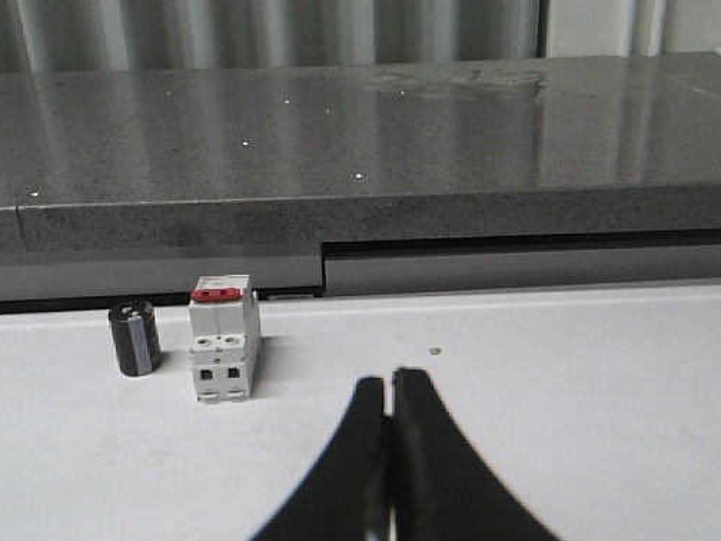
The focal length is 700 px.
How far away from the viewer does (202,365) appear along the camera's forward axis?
46.6 cm

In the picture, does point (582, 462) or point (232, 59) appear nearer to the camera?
point (582, 462)

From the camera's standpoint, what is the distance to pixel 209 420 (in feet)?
1.527

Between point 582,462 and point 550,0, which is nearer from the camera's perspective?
point 582,462

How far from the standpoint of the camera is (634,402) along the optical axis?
46.2cm

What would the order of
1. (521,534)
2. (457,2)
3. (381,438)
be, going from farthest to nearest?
(457,2), (381,438), (521,534)

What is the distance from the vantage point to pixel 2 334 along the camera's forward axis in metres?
0.573

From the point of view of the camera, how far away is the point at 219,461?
1.415 ft

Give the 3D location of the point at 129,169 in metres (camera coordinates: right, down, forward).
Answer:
(-0.208, -0.091, 0.642)

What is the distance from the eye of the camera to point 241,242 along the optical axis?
22.67 inches

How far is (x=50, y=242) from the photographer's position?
0.573 meters

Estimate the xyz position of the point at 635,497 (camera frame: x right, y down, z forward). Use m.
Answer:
(0.151, 0.124, 0.390)

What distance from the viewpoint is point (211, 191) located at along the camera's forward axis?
58.2cm

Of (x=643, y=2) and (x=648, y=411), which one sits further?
(x=643, y=2)

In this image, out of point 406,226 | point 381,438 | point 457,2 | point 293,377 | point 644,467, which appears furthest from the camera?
point 457,2

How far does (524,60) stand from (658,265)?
0.591 m

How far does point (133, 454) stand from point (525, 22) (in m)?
0.927

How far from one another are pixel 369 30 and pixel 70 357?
75.2cm

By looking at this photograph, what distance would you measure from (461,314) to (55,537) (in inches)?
12.57

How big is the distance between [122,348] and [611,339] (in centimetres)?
35.5

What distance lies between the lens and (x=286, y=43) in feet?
3.654

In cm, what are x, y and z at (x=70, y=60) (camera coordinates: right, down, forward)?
(-46.4, -33.7, 114.2)
